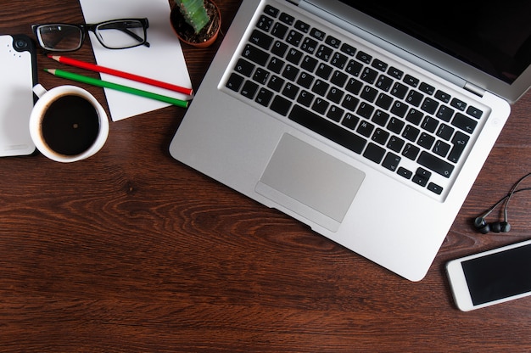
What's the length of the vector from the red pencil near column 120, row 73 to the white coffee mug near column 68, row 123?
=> 8.4 cm
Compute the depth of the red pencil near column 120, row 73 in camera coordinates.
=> 79.4 cm
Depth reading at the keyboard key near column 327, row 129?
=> 77.8 cm
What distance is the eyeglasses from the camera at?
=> 80.0 cm
